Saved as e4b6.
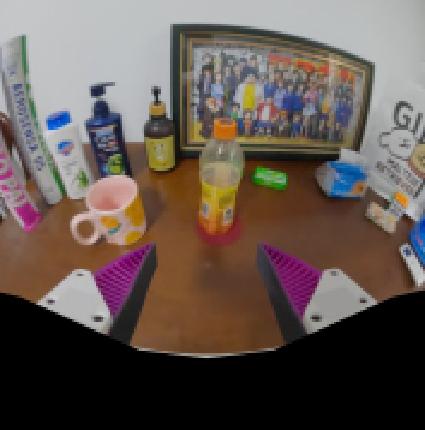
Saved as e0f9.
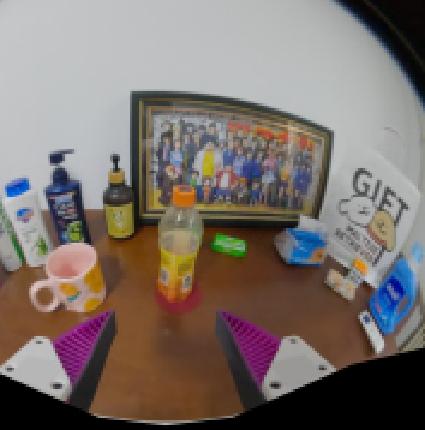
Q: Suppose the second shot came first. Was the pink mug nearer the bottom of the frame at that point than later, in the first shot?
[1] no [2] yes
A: [2]
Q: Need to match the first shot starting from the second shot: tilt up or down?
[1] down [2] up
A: [1]
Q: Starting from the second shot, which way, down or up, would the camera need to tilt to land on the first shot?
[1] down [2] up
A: [1]
